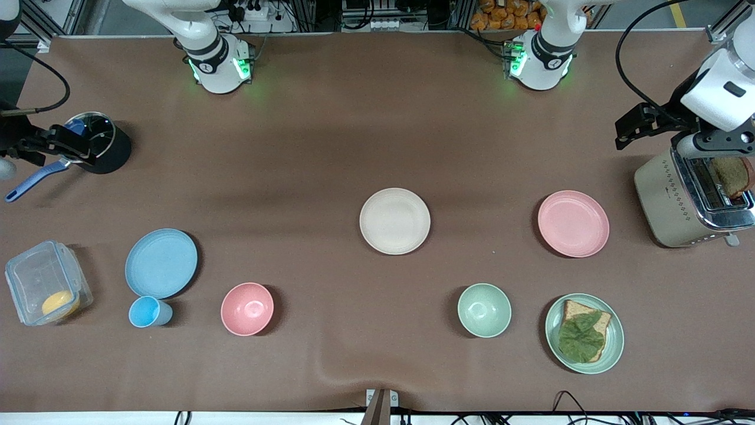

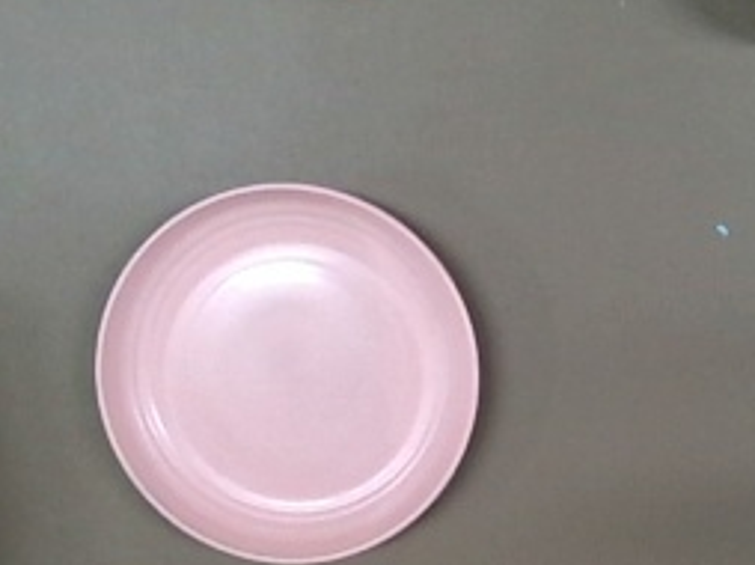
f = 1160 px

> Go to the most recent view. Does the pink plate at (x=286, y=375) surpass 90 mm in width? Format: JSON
{"estimate": true}
